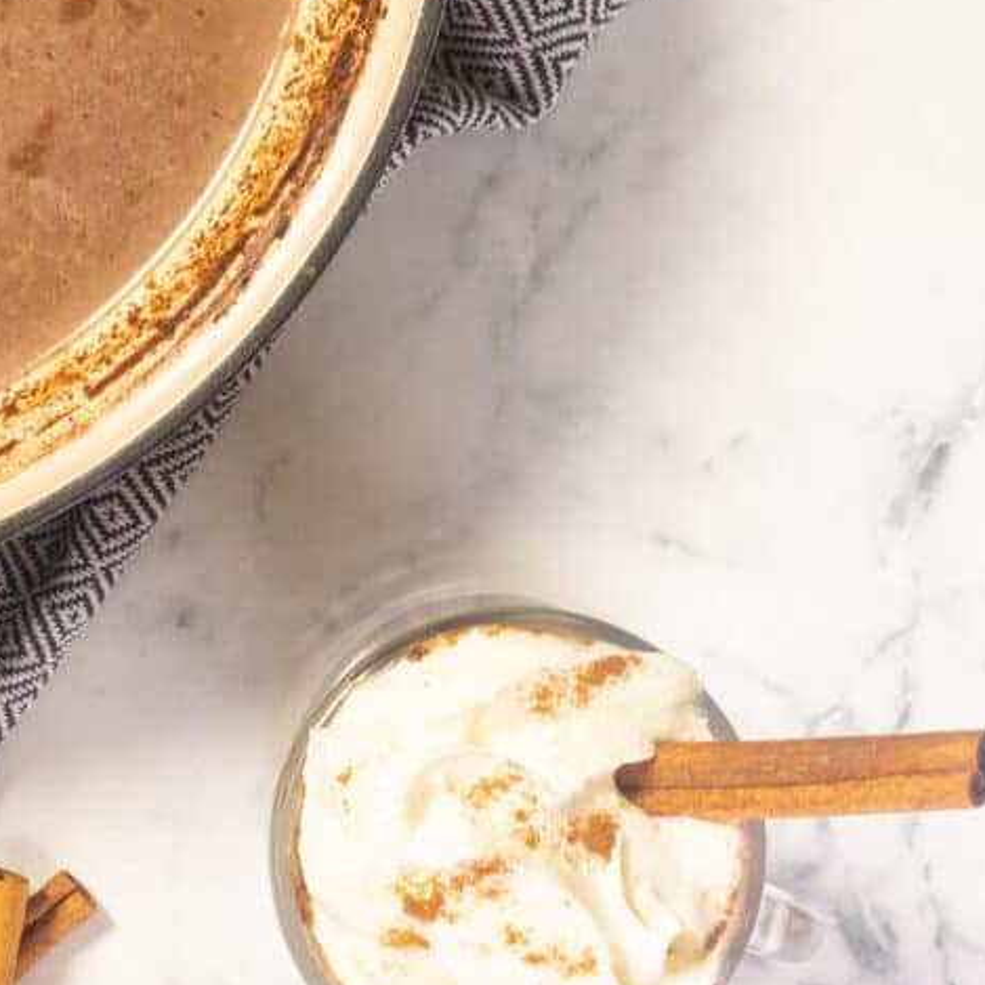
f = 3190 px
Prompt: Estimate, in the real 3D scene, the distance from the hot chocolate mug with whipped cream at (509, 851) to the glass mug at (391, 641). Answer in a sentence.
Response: The 3D distance between the hot chocolate mug with whipped cream at (509, 851) and the glass mug at (391, 641) comes to 4.4 cm.

